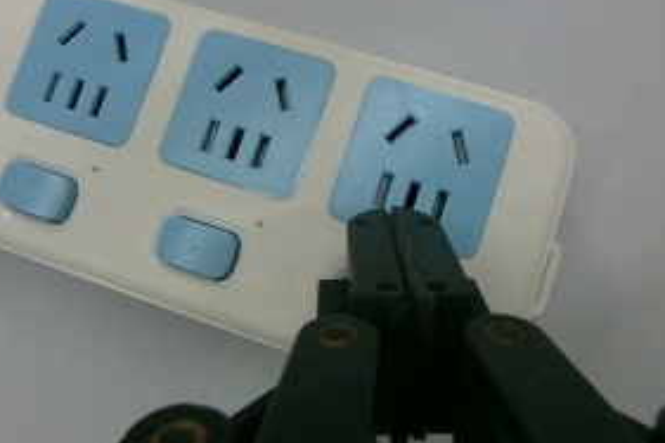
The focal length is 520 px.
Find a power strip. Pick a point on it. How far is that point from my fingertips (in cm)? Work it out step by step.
Where the fingertips would meet: pixel (391, 250), depth ~ 11.4 cm
Power strip: pixel (133, 136), depth ~ 12.1 cm
Forward = object depth - fingertip depth = 12.1 - 11.4 = 0.7 cm
Right of the fingertips ~ -6.0 cm
Down from the fingertips ~ -2.6 cm
Straight-line distance = sqrt(forward**2 + right**2 + down**2) = sqrt(0.7**2 + (-6.0)**2 + (-2.6)**2) = 6.6 cm
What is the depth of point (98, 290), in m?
0.148
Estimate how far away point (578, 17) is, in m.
0.146
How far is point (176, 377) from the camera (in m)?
0.143
